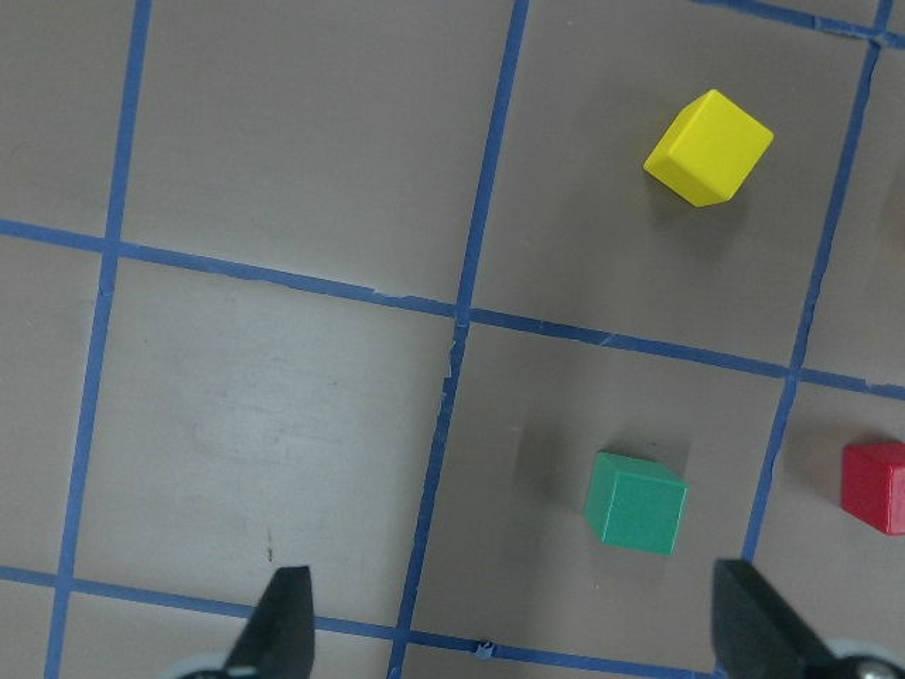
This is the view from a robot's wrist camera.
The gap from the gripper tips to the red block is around 403 mm.
